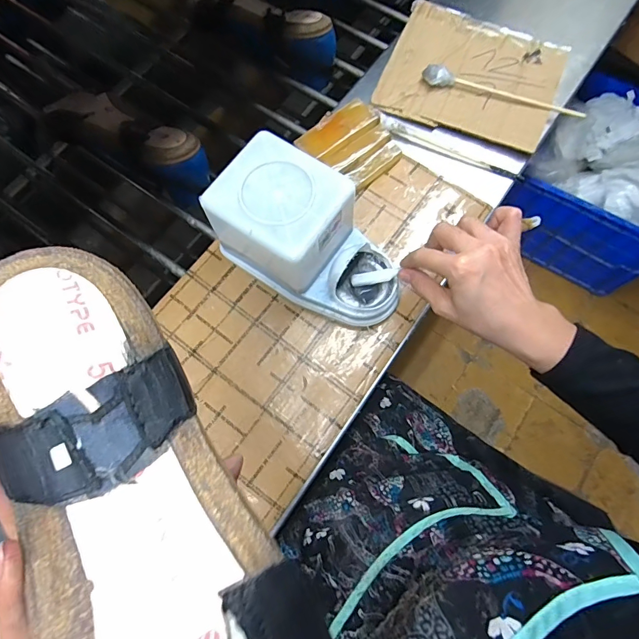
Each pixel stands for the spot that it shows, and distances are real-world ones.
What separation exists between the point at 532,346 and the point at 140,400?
291mm

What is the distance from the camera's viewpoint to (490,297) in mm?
320

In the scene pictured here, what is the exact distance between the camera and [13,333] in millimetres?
139

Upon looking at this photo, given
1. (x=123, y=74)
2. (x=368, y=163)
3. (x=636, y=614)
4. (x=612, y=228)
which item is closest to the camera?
(x=636, y=614)

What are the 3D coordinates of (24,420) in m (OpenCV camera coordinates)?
(-0.098, 0.034, 0.134)

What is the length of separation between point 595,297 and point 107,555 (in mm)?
1465

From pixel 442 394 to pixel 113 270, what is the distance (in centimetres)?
113.1

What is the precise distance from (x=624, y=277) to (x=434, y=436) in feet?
3.409

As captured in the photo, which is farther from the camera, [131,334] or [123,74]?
[123,74]

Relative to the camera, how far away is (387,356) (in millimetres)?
416

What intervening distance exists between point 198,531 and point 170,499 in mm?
14

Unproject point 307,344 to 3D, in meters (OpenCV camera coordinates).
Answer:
(-0.013, 0.025, 0.417)

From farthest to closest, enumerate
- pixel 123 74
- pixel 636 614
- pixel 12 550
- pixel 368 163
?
1. pixel 123 74
2. pixel 368 163
3. pixel 636 614
4. pixel 12 550

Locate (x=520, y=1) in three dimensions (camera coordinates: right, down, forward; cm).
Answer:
(29.3, -46.4, 59.1)

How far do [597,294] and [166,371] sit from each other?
143.7cm

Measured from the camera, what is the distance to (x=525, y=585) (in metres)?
0.210

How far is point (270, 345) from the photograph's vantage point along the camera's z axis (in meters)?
0.418

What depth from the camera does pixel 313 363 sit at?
1.350ft

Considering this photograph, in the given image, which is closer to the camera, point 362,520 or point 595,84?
point 362,520

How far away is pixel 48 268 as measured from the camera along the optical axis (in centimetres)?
14.8

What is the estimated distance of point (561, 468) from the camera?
1115mm

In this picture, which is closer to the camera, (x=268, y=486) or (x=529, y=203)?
(x=268, y=486)

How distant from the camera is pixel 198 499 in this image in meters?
0.138
